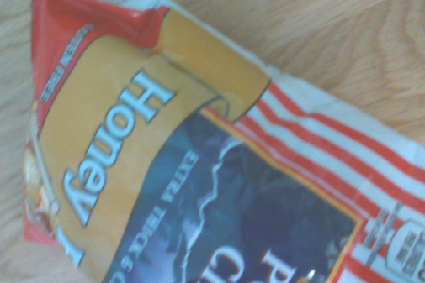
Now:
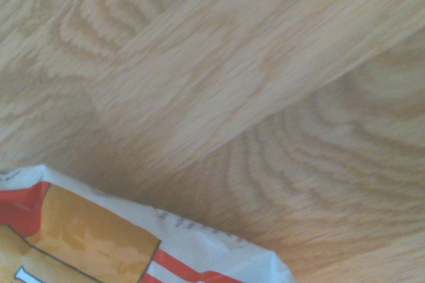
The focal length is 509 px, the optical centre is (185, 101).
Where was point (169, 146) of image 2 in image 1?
[319, 1]
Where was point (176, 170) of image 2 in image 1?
[321, 25]
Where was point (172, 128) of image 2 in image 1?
out of view
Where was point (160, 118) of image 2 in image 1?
out of view
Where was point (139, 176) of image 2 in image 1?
[276, 31]
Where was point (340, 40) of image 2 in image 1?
out of view
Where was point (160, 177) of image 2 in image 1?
[301, 32]
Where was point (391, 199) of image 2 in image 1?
out of view
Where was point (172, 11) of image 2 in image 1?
out of view
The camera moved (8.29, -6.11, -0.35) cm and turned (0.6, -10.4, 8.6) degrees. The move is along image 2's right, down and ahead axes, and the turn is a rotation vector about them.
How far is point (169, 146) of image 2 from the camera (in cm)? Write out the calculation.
In image 1: (319, 1)
Lens distortion: small
Corrected for the turn = (319, 1) rotated by (-0.6, 10.4, -8.6) degrees = (405, -27)
Parallax in x = 405 − 169 = 236 px
Pixels from centre = 405 − 185 = 220 px
Depth = (focal length × move right − pixels from centre × move ahead) / parallax = (509 × 8.29 − 220 × (-0.35)) / 236 = (4219.61 − (-77)) / 236 = 4296.61 / 236 = 18.2 cm
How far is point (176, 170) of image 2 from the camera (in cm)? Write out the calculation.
In image 1: (321, 25)
Lens distortion: small
Corrected for the turn = (321, 25) rotated by (-0.6, 10.4, -8.6) degrees = (412, -2)
Parallax in x = 412 − 176 = 236 px
Pixels from centre = 412 − 185 = 227 px
Depth = (focal length × move right − pixels from centre × move ahead) / parallax = (509 × 8.29 − 227 × (-0.35)) / 236 = (4219.61 − (-79.45)) / 236 = 4299.06 / 236 = 18.2 cm
